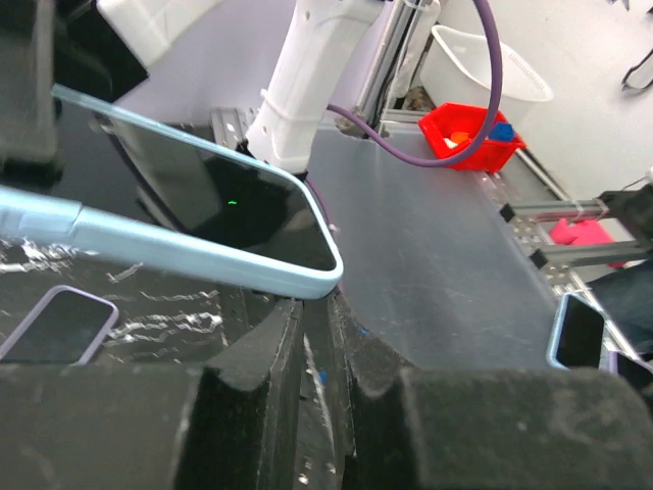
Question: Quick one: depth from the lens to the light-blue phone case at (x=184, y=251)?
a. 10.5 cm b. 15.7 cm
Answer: a

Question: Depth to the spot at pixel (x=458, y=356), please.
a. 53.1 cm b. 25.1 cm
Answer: a

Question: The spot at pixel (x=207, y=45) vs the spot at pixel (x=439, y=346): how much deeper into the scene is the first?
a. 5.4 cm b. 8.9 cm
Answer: b

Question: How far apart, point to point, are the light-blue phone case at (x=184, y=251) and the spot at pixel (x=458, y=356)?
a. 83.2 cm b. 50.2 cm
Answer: b

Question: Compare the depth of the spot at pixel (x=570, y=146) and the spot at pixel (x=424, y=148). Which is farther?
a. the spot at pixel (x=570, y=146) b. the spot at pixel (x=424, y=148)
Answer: a

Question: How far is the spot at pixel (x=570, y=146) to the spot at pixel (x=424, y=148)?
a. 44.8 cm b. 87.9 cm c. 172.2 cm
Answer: c

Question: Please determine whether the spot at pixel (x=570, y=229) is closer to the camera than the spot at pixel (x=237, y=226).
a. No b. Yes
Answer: a

